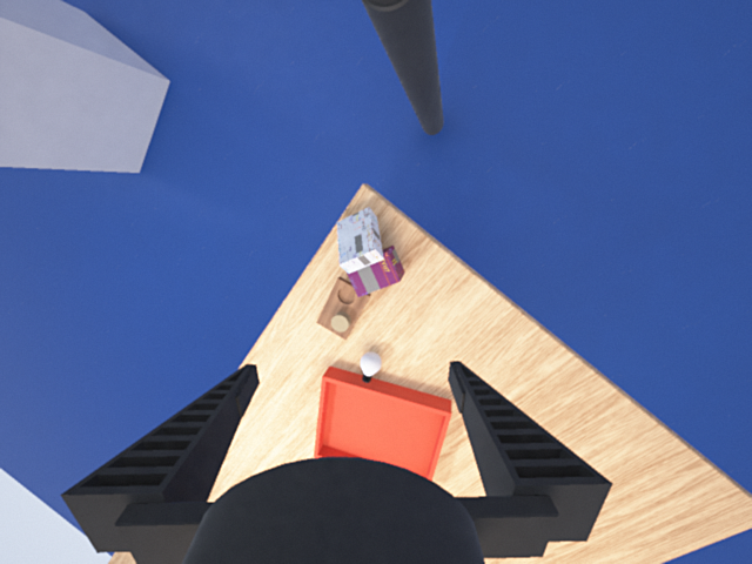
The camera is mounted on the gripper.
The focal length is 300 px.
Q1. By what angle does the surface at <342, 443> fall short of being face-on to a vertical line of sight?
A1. 1°.

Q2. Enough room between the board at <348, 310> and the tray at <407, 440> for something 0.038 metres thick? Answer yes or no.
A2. Yes.

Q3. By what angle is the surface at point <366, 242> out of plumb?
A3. 44°.

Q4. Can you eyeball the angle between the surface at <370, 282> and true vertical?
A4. 90°.

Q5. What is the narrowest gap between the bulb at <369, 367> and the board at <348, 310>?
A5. 0.041 metres.

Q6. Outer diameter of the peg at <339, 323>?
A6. 0.031 metres.

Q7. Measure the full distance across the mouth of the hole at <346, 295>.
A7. 0.031 metres.

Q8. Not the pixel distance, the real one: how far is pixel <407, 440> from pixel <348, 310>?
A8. 0.280 metres.

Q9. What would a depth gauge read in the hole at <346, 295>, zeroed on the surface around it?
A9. 0.006 metres.

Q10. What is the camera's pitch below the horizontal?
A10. 68°.

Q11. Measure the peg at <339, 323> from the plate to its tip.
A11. 0.016 metres.

